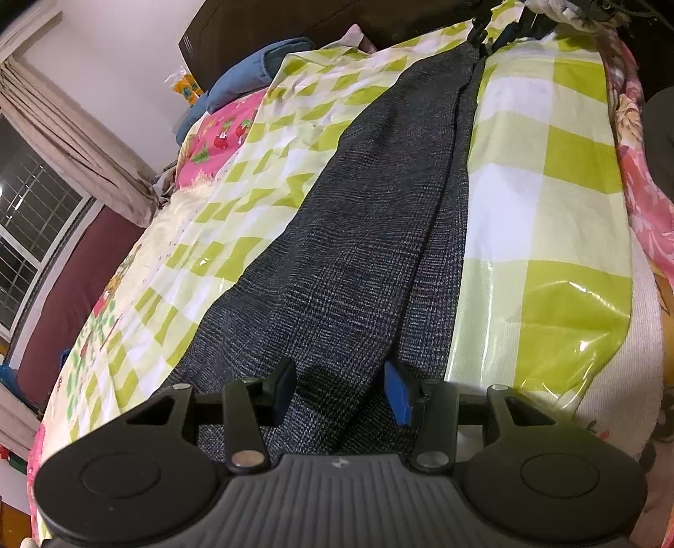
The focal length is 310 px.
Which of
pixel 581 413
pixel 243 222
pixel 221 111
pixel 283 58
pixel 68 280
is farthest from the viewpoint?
pixel 68 280

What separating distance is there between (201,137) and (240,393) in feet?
3.338

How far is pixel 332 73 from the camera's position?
1.838 feet

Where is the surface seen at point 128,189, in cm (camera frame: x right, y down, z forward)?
(-141.2, -68.8, 170.7)

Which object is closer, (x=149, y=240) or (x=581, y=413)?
(x=581, y=413)

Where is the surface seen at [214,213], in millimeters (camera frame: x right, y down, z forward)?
(-240, -153, 569)

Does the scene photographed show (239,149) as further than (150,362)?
Yes

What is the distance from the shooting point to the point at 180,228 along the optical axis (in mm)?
658

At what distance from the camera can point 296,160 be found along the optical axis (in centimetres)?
40.6

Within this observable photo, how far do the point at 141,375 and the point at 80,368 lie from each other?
0.564m

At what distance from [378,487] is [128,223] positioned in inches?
90.25

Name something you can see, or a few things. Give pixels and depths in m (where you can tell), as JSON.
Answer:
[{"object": "curtain", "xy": [71, 147]}, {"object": "pants", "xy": [371, 235]}, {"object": "green-and-white checked plastic cover", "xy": [543, 177]}, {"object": "blue pillow", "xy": [257, 63], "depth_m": 0.622}, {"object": "pink flowered sheet", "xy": [219, 135], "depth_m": 0.759}]

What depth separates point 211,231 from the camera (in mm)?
493

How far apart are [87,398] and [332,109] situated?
0.700m

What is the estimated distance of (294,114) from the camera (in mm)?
545

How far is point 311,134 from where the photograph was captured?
43.4 cm

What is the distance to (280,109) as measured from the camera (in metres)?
0.595

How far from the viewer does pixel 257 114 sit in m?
0.660
